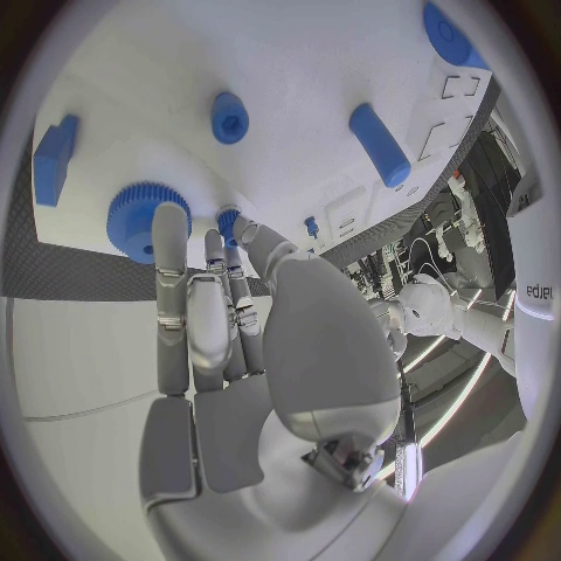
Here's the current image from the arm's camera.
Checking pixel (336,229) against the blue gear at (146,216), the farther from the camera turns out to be pixel (336,229).
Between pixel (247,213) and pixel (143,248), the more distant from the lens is pixel (247,213).
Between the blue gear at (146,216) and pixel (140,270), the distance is 12.4 cm.
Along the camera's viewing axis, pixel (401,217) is 32.2 cm out.
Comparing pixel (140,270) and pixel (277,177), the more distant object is pixel (140,270).
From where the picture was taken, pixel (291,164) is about 9.0 cm away.
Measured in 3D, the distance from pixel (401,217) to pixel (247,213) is 40.6 cm.
